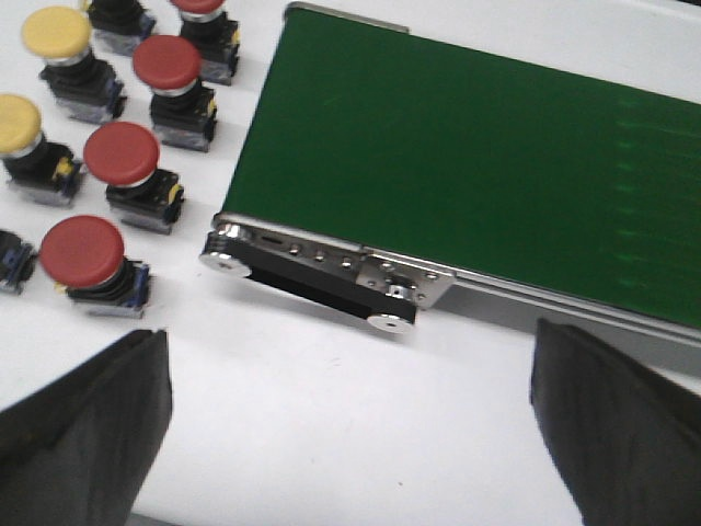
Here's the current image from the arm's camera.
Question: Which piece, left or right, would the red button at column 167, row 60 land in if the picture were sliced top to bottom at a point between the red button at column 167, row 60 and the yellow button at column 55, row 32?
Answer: right

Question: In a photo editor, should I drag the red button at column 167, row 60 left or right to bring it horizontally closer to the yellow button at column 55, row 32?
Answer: left

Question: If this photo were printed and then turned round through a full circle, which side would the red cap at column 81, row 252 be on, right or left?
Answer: left

